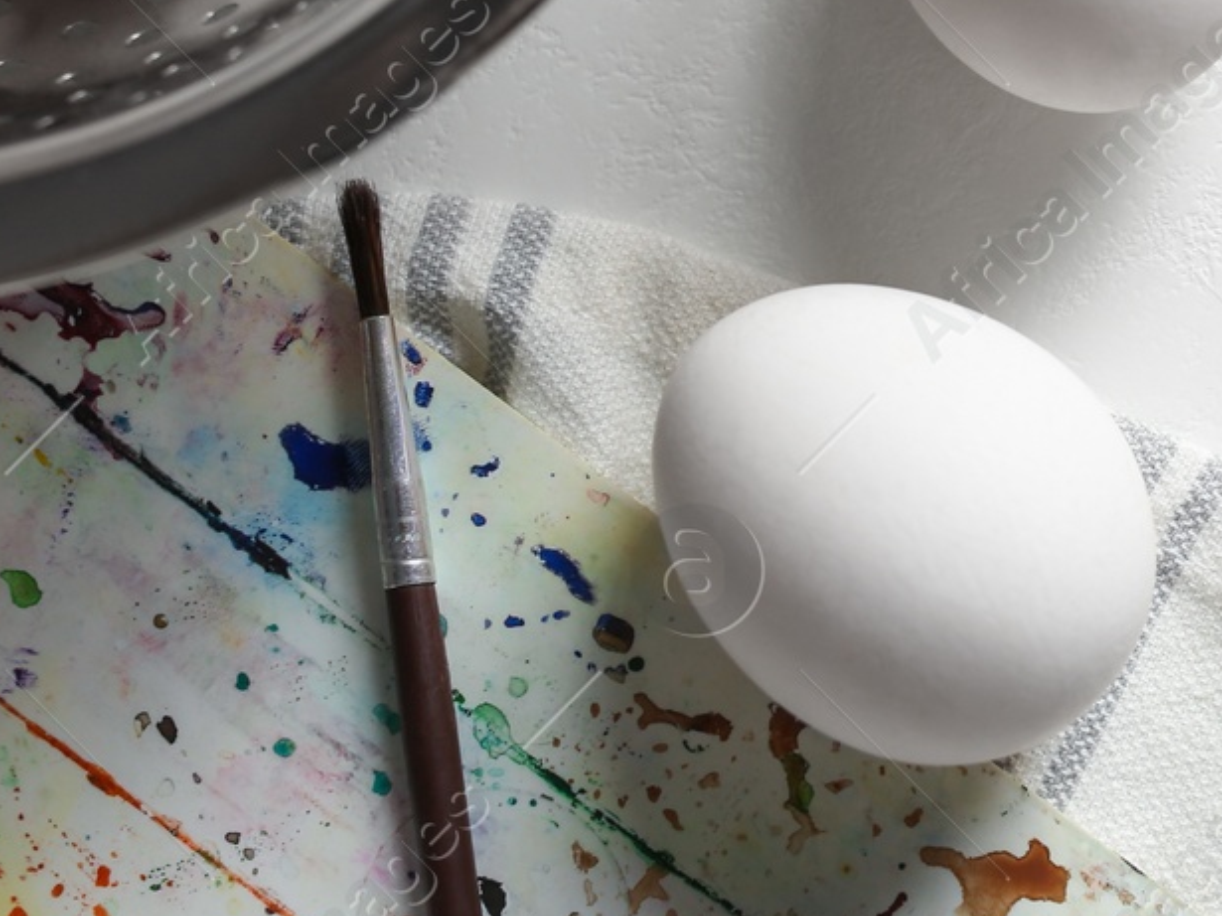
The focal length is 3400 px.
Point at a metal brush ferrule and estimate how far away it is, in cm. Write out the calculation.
Pixel: (394, 463)
Edge pixels: (378, 316), (410, 583)
Size in pixels = sqrt((410 - 378)^2 + (583 - 316)^2) = 269 px
Physical size: about 2.8 cm
Depth = focal length * physical size / size in pixels = 3400 * 2.8 / 269 = 35.4 cm
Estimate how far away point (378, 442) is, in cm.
36.1
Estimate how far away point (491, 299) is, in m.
0.37
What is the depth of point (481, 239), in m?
0.37
